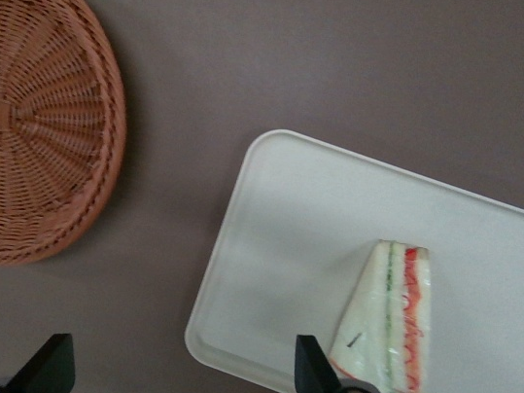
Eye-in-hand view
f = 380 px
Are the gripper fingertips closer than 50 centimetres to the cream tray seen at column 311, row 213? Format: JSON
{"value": true}
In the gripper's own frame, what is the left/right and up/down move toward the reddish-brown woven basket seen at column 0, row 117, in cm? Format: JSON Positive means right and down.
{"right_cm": -20.8, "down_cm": -11.7}
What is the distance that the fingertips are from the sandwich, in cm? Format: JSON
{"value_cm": 27.3}
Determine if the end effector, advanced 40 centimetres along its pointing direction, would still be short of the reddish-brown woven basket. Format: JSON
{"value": false}
